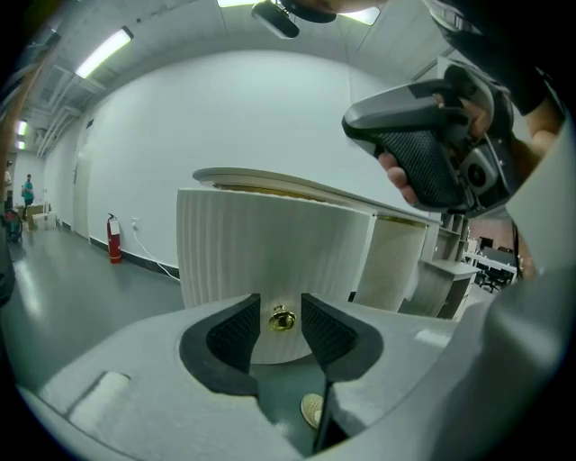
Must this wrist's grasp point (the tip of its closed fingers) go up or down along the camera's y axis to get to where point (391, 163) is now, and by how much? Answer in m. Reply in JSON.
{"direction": "up", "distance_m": 0.118}

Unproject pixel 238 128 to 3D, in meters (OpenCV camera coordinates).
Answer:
(-0.342, -0.722, 0.801)

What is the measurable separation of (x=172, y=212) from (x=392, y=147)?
4.131ft

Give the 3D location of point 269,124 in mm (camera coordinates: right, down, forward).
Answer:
(-124, -740, 810)

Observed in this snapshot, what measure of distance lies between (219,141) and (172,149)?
0.420 meters

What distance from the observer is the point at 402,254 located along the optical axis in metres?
0.521

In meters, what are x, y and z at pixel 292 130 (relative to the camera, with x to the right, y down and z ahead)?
(0.040, -0.699, 0.825)

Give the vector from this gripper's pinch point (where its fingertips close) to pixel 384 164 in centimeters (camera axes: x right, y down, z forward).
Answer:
(8.9, -11.9, 0.0)

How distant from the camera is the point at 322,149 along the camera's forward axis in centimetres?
85.9

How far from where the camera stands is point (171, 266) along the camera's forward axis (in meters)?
0.927

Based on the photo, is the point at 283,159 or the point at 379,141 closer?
the point at 379,141

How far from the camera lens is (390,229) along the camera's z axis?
22.29 inches

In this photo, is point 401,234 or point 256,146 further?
point 256,146

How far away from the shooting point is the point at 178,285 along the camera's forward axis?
2.750ft

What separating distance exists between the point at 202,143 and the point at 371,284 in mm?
1420

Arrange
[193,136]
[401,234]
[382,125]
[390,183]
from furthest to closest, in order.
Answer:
1. [390,183]
2. [193,136]
3. [401,234]
4. [382,125]

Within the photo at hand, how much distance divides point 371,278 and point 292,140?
0.995m

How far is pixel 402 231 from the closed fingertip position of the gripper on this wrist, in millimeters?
671

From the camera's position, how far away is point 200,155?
32.11 inches

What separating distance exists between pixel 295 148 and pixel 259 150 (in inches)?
9.72

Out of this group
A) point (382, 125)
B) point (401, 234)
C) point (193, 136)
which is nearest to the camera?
point (382, 125)

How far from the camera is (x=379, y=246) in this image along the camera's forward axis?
625mm

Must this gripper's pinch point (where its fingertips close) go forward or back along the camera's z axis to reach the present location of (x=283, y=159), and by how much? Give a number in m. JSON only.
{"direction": "forward", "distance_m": 0.750}

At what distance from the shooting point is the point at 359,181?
911 mm

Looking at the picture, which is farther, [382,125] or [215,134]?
[215,134]

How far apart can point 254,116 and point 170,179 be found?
0.791 m

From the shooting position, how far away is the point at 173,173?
818 millimetres
